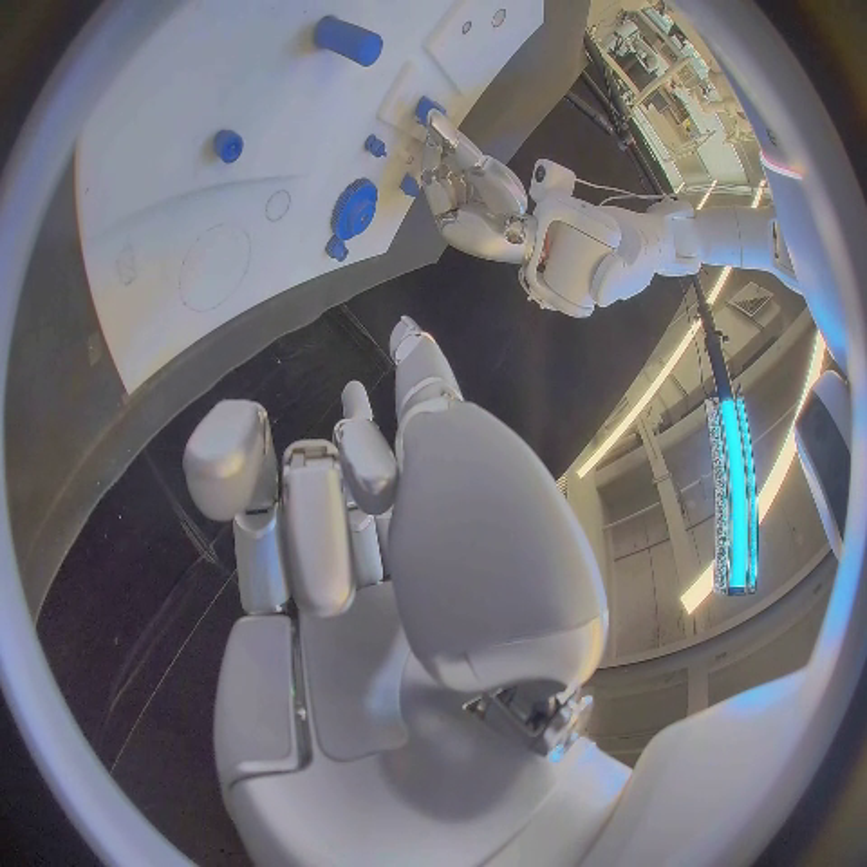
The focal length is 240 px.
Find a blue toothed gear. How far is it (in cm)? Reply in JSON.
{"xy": [353, 212], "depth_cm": 20.8}
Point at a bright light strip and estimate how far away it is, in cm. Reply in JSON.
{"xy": [605, 443], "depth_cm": 191.3}
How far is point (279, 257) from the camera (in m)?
0.184
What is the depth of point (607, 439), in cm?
190.4
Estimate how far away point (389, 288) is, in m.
0.948
